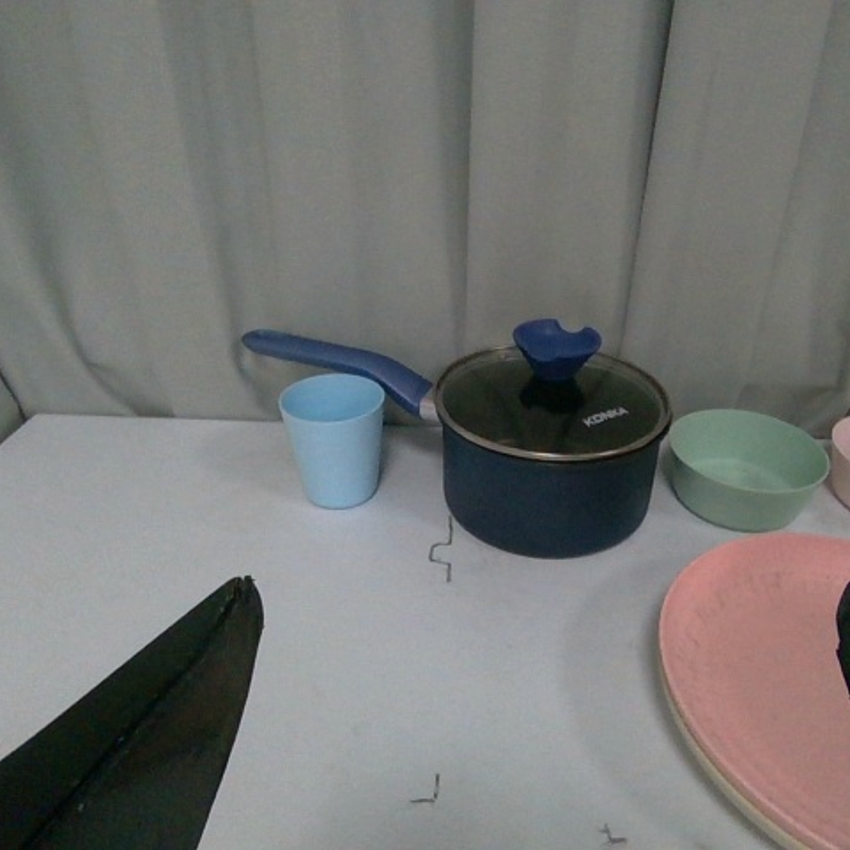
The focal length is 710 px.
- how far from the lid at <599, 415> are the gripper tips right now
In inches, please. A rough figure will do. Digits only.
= 15
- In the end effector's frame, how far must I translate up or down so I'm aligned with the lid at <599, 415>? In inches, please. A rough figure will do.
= 6 down
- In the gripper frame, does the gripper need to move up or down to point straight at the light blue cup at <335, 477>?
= down
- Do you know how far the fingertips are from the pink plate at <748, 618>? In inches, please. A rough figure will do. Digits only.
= 15
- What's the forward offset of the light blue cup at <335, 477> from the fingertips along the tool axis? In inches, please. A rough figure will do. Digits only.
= 14
